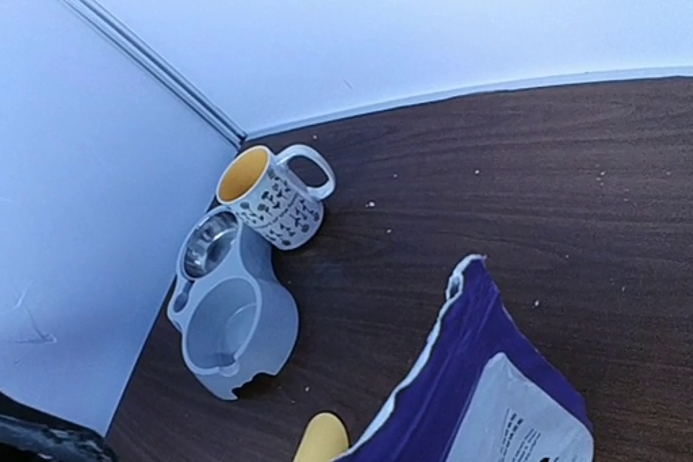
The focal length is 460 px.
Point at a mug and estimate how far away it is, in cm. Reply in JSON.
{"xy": [259, 187], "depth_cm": 52.1}
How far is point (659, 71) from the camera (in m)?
0.36
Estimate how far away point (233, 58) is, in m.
0.70
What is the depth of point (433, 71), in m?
0.56
